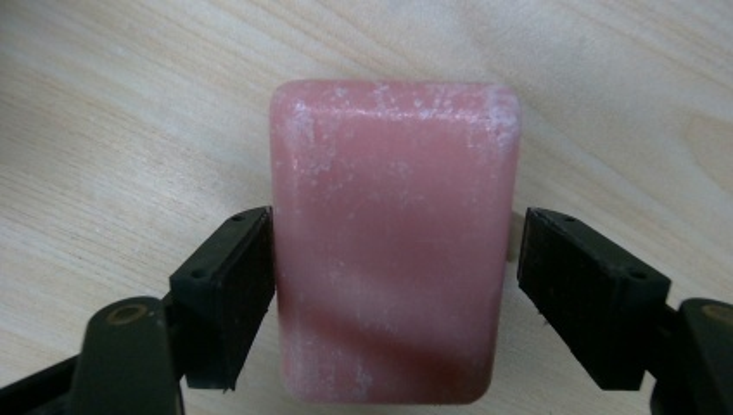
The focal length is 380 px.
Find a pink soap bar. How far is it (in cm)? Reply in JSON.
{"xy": [395, 151], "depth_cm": 6.5}
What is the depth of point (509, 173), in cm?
7.1
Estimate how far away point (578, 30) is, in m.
0.099
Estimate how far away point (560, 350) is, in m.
0.120
